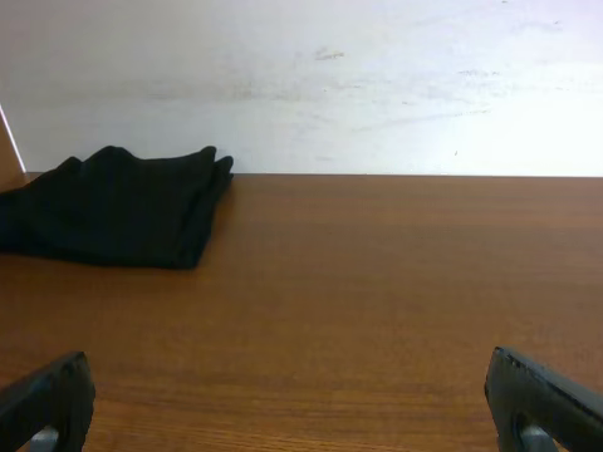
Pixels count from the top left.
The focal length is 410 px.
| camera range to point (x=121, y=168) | 23.4in |
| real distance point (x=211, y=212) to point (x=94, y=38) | 12.5in |
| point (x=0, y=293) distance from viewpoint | 15.8in |
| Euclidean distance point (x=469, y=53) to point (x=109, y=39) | 19.4in |
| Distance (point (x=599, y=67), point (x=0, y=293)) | 29.3in |
